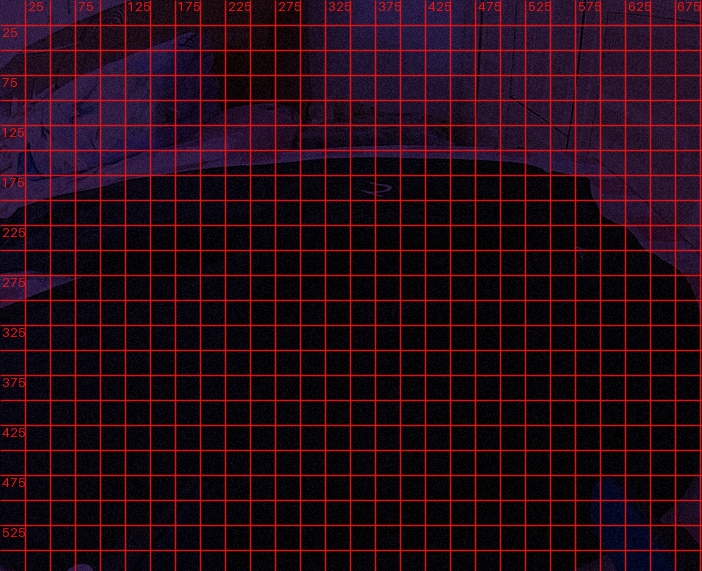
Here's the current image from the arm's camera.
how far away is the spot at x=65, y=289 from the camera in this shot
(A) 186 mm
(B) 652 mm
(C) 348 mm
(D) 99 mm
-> C
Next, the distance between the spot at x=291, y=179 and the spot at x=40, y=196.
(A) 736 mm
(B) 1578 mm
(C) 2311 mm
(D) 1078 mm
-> D
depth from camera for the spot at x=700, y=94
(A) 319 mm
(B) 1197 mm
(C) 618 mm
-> A
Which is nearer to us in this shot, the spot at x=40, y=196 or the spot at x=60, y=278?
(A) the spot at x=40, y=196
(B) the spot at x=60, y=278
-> B
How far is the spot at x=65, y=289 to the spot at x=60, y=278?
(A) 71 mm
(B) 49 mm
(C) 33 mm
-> B
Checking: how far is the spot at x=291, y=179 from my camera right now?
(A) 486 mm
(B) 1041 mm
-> A
